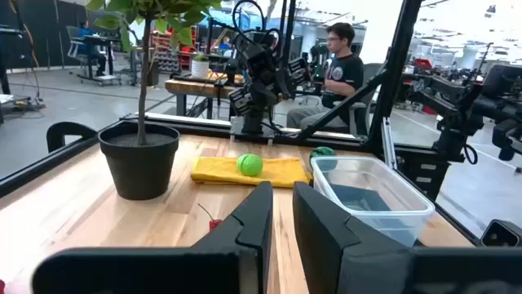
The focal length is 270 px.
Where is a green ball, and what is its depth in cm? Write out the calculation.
Pixel: (249, 164)
Edges: (236, 164), (262, 164)
Size in pixels = 262 - 236 = 26 px
True size: about 5.1 cm
Distance from the camera = focal length * true size / size in pixels = 270 * 5.1 / 26 = 53.0 cm
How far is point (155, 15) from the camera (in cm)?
35.7
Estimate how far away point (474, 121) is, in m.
0.765
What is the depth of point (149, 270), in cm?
3.5
